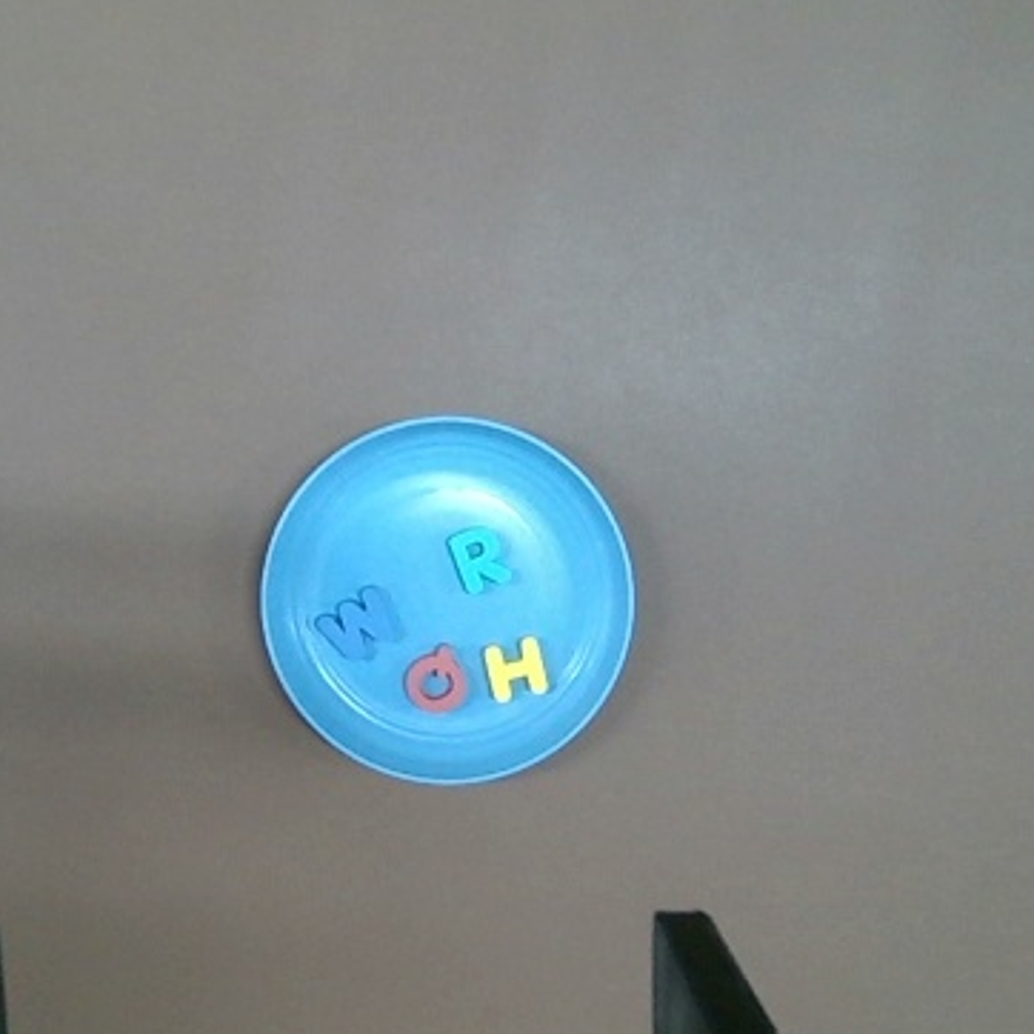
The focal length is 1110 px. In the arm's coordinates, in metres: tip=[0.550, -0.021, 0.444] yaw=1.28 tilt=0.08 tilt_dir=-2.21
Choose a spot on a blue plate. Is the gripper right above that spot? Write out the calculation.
Blue plate: pixel (444, 566)
Going straight down, the gripper lands at: (438, 563)
Gap right in the picture: about 0.004 m
Gap up in the picture: about -0.002 m
Picture right, in the arm's axes = (cos(yaw), sin(yaw)) = (cos(1.28), sin(1.28)) = (0.287, 0.958)
Picture up, in the arm's axes = (-sin(yaw), cos(yaw)) = (-0.958, 0.287)
Move = gap right * picture right + gap up * picture up = 0.004 * (0.287, 0.958) + (-0.002) * (-0.958, 0.287) = (0.003, 0.003) m
Goal = tip + move = (0.550, -0.021) + (0.003, 0.003) = (0.553, -0.018) m
Length of the move = sqrt(0.003^2 + 0.003^2) = 0.004 m
Lined up (within 0.02 m)? 0.004 < 0.02, so yes
